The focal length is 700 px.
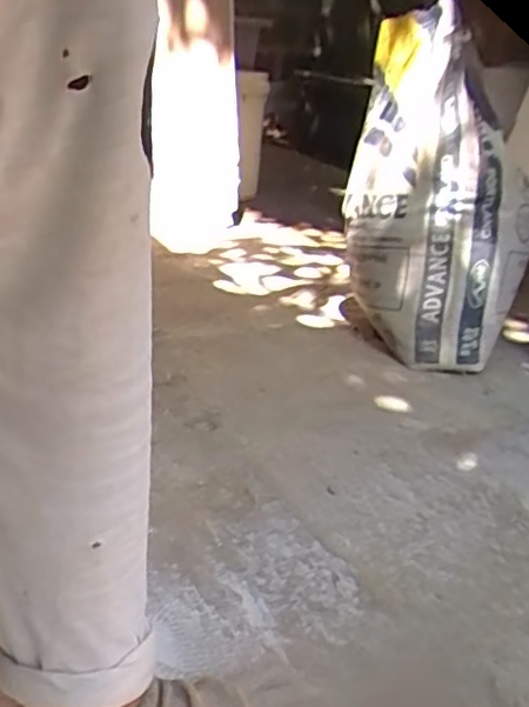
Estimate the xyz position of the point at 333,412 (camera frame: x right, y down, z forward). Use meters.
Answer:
(0.088, 0.075, 0.888)

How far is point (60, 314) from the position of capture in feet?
0.823

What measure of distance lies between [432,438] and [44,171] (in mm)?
696

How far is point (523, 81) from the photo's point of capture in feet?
6.213

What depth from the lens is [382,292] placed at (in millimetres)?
1058

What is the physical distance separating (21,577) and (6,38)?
9.05 inches

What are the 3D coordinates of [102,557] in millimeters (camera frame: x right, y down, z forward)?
(-76, 96, 324)

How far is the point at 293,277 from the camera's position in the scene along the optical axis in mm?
1501

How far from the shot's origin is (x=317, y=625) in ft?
1.805

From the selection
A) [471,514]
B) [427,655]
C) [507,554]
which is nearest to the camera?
[427,655]

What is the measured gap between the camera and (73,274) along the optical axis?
0.804ft

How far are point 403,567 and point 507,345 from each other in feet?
2.092

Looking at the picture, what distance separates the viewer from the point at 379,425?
0.869 m

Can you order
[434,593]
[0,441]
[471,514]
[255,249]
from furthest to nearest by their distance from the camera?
1. [255,249]
2. [471,514]
3. [434,593]
4. [0,441]

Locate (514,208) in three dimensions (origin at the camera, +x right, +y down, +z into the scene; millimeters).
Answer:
(357, -206, 1013)

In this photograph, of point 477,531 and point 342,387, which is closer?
point 477,531

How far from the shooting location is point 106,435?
29.0 cm

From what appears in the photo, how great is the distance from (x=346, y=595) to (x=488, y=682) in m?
0.129

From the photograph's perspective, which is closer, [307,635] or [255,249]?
[307,635]

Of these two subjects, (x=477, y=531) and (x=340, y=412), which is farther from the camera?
(x=340, y=412)

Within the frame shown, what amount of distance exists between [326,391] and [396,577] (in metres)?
0.386

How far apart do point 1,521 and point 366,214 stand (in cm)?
85.5

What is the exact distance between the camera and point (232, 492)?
0.725 meters
